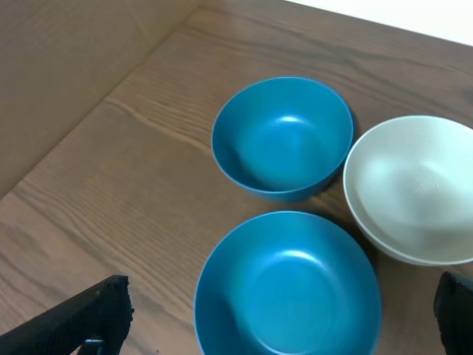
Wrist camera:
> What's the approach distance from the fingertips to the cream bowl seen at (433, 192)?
26.5cm along the approach axis.
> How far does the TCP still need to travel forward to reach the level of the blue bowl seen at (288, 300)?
18.0cm in the pointing direction.
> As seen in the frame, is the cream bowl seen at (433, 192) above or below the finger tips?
In the frame, the cream bowl seen at (433, 192) is above the finger tips.
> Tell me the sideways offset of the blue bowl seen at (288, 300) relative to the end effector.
Best guess: 1.3cm to the right.
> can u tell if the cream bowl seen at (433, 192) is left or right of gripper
The answer is right.
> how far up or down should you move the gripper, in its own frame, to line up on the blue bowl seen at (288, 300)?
You'd move 19.6cm down.
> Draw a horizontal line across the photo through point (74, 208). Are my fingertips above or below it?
The fingertips appear below point (74, 208) in the photo.
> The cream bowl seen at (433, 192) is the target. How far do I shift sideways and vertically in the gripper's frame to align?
It's 18.8cm to the right and 11.1cm down.
